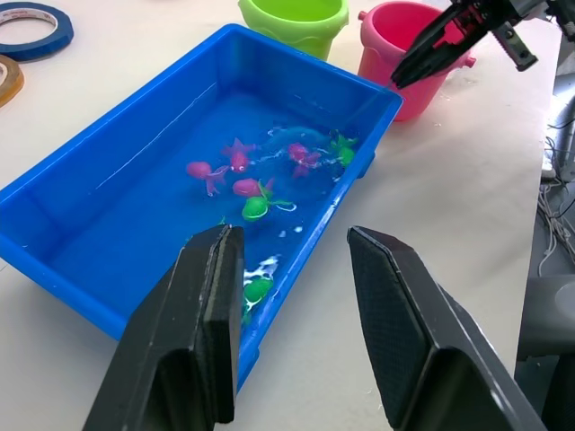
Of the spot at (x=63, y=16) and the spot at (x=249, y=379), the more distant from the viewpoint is the spot at (x=63, y=16).
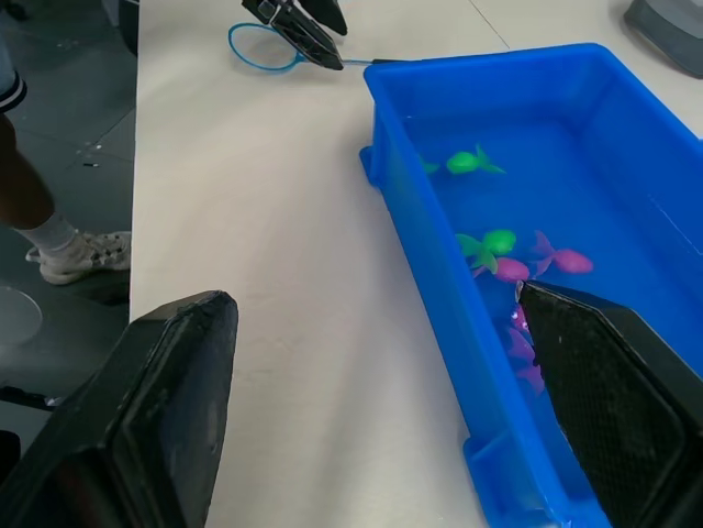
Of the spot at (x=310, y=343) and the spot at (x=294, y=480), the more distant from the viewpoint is the spot at (x=310, y=343).
